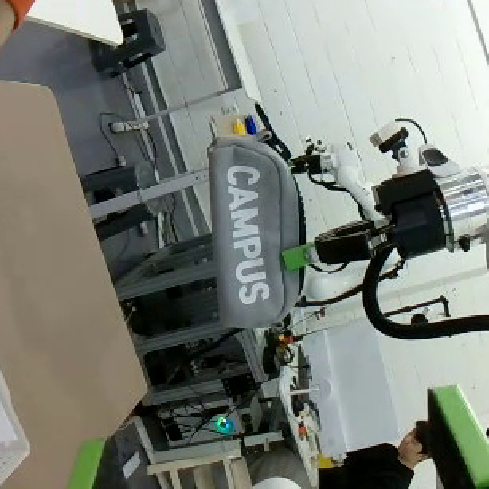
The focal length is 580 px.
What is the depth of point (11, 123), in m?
0.826
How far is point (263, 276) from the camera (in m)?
0.618
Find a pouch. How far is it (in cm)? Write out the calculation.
Location: (252, 239)
Edge pixels: (252, 138), (262, 327)
Size in pixels = sqrt((262 - 252)**2 + (327 - 138)**2) = 189 px
True size ~ 20.4 cm
Distance from the camera = focal length * true size / size in pixels = 580 * 20.4 / 189 = 62.6 cm
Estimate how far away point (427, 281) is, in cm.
417.2
